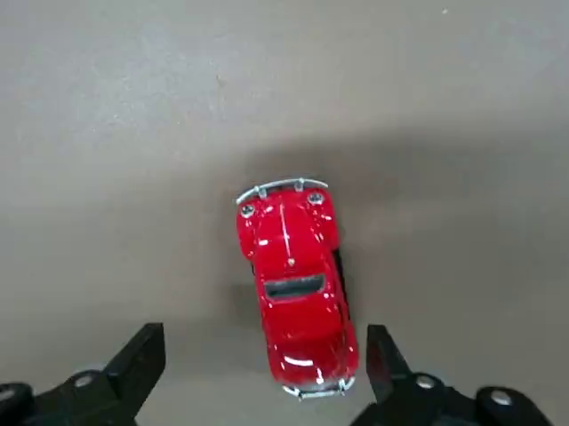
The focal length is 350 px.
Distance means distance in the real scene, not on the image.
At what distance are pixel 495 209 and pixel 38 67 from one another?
0.228 meters

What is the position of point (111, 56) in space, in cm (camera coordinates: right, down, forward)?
(-8.0, -7.4, 15.7)

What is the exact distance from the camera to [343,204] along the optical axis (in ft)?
0.561

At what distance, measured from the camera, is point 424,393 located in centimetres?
9.0

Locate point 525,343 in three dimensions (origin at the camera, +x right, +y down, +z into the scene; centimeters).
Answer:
(13.0, 6.8, 18.6)

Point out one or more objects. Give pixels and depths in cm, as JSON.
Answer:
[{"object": "red toy car", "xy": [294, 285], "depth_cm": 15.0}]

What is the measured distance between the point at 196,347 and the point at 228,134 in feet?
0.390

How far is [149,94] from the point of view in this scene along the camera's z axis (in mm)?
161

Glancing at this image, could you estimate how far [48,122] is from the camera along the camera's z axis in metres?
0.165

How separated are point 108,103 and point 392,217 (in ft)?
0.484

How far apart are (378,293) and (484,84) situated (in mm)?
112

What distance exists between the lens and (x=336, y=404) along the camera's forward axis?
200mm

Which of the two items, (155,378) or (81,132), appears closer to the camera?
(155,378)

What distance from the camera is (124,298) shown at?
188mm

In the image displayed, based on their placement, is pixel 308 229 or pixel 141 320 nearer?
pixel 308 229

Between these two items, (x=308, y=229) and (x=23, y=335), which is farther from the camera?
(x=23, y=335)

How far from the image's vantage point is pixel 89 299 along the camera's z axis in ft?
0.618

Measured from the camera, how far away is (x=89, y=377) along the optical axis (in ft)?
0.319
